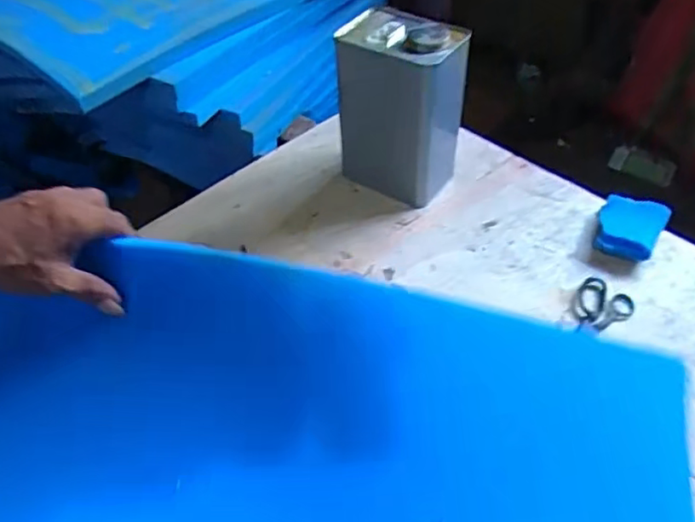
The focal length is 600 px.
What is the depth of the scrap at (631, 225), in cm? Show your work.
Opposite edges: (598, 211), (663, 230)
Real span ≈ 9.3 cm
Span in the image = √((663 − 598)² + (230 − 211)²) = 68 px
Distance = focal length × real span / span in the image = 600 × 9.3 / 68 = 82.1 cm
